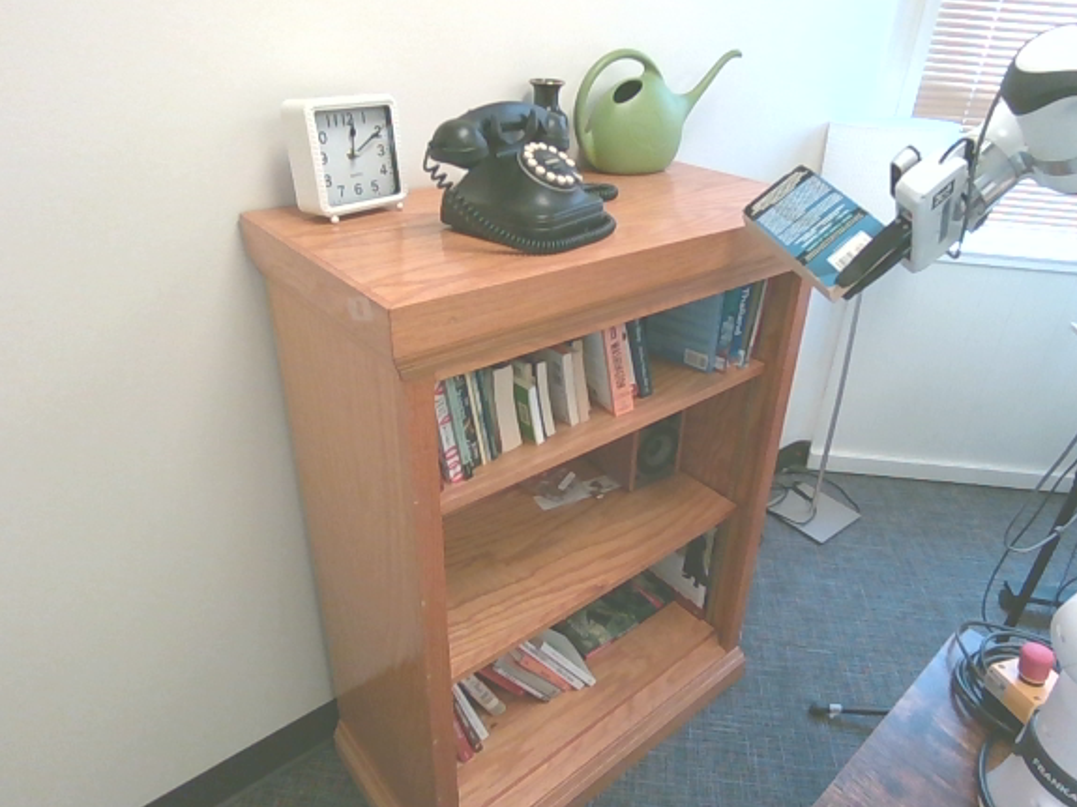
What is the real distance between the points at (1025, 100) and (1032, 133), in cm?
4.7
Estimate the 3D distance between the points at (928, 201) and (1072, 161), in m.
0.141
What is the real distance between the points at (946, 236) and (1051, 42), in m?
0.254
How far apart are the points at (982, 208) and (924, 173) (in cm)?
11.9
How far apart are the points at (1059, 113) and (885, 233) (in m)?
0.204
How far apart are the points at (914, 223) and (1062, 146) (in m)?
0.157
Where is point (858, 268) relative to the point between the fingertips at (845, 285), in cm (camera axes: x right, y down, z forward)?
0.8, -1.8, -2.0
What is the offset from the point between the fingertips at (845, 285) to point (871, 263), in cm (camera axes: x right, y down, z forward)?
2.1, -2.3, -2.7
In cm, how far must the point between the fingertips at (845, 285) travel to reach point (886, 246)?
6.5
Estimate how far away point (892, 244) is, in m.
0.892
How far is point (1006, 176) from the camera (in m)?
0.870
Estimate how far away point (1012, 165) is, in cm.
87.0
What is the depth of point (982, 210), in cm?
89.4
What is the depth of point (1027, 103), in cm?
76.8
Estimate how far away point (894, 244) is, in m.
0.895
